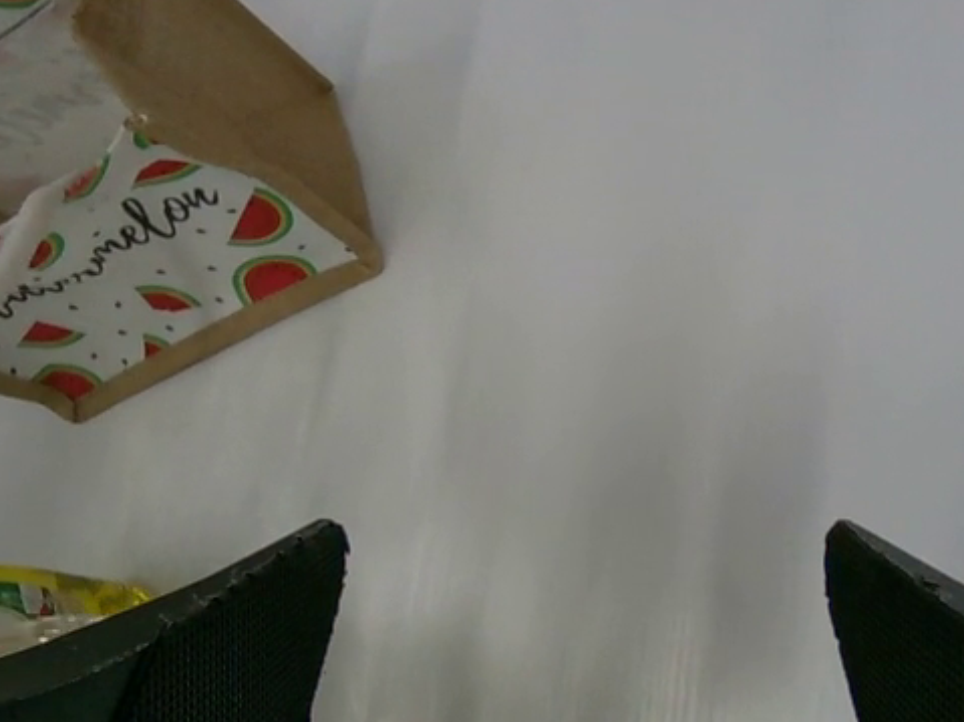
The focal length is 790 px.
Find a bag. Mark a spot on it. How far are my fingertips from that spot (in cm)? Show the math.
Where the fingertips would meet: pixel (579, 534), depth ≈ 14.9 cm
Bag: pixel (226, 200), depth ≈ 36.4 cm
Forward = object depth - fingertip depth = 36.4 - 14.9 = 21.5 cm
Right of the fingertips ≈ -17.0 cm
Down from the fingertips ≈ -12.6 cm
Total distance = sqrt(forward^2 + right^2 + down^2) = sqrt(21.5^2 + (-17.0)^2 + (-12.6)^2) = 30.2 cm
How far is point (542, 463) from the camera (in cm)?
37.2
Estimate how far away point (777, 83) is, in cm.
38.2
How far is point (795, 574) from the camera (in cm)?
32.5
